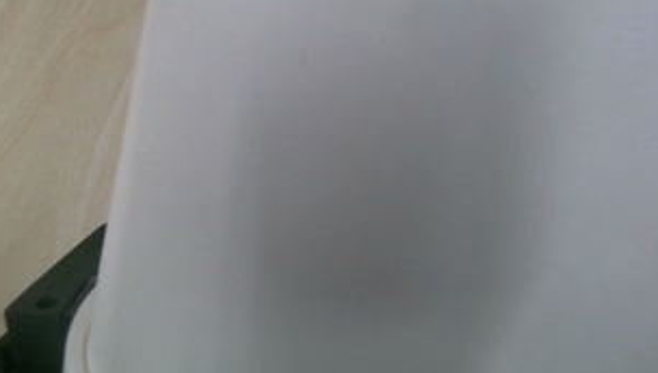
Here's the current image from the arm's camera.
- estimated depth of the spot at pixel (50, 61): 20 centimetres
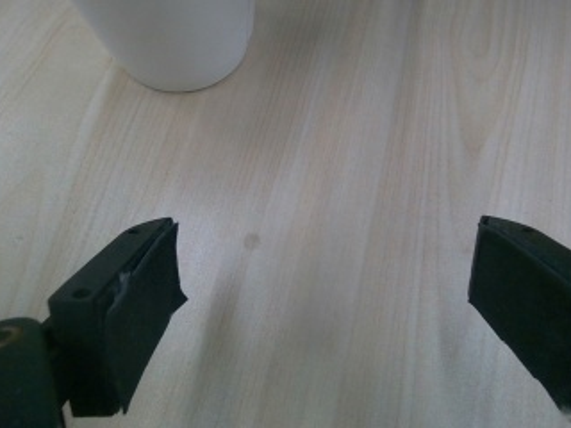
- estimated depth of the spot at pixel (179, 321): 14 centimetres
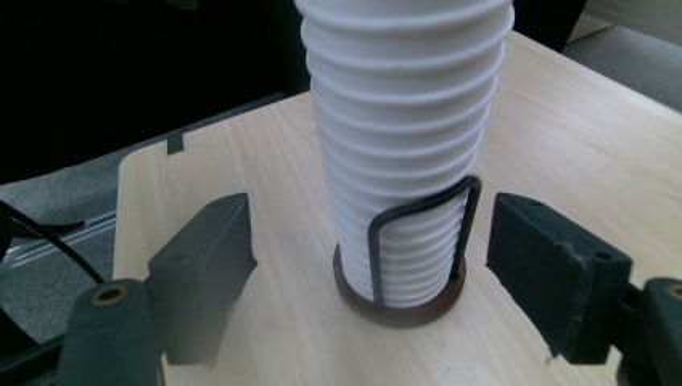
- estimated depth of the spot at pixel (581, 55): 165 centimetres
